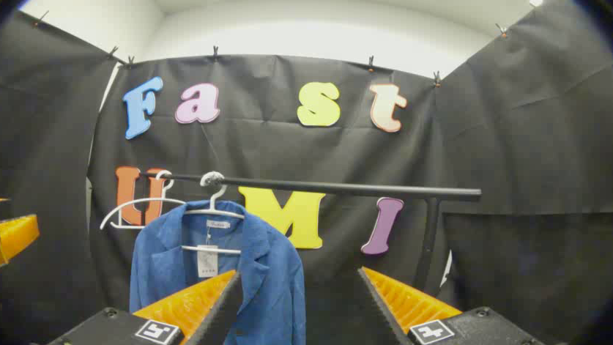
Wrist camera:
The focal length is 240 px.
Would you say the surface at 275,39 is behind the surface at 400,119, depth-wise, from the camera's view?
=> Yes
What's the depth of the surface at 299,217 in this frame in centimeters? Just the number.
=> 91.8
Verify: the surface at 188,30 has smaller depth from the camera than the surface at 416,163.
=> No
